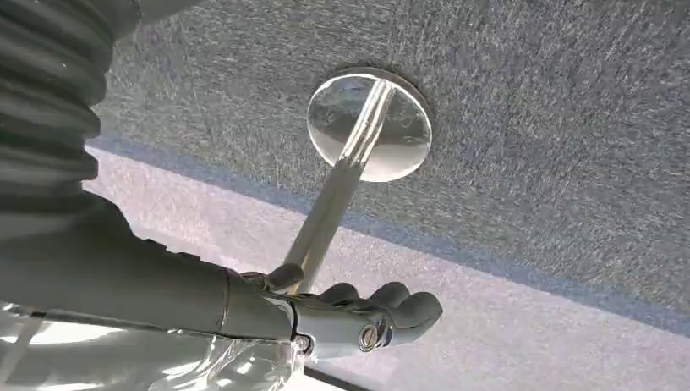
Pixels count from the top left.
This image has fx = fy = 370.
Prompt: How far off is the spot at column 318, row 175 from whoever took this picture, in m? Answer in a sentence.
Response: Looking through the camera, the spot at column 318, row 175 is about 0.924 m away.

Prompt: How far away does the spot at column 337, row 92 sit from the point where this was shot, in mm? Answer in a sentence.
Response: From the lens, the spot at column 337, row 92 is about 693 mm away.

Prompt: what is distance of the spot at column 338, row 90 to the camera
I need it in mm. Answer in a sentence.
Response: The spot at column 338, row 90 has a depth from the camera of 691 mm.

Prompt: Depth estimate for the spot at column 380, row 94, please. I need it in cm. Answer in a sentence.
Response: The range from the camera to the spot at column 380, row 94 is 65.3 cm.

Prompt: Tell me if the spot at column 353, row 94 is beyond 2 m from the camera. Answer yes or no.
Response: No

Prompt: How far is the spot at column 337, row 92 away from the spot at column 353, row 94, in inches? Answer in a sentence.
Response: From the spot at column 337, row 92 to the spot at column 353, row 94 it is 1.2 in.

